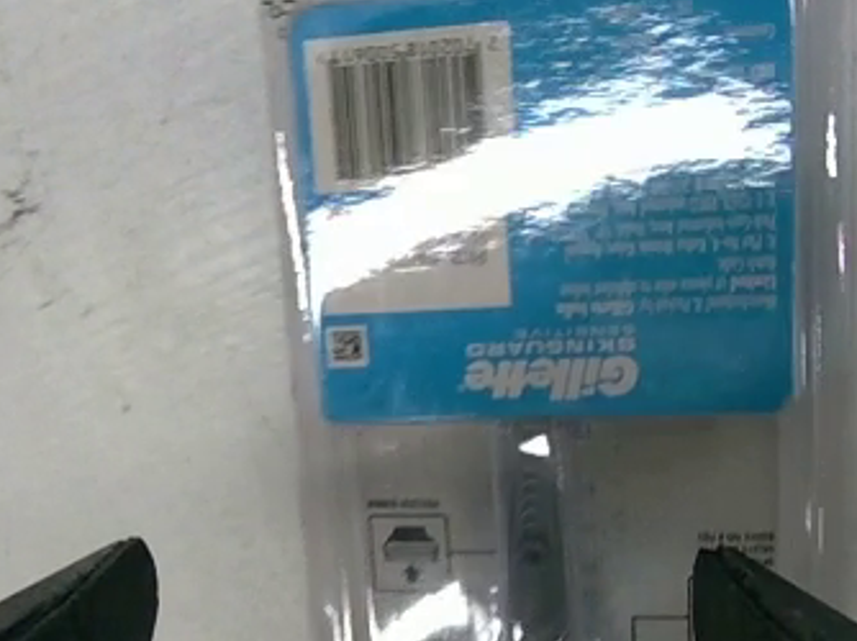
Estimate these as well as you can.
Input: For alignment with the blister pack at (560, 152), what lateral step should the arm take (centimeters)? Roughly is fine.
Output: right by 2
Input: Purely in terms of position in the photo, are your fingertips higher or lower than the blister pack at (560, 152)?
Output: lower
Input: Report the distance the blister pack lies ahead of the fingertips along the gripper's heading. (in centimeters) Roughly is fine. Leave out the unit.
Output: 6
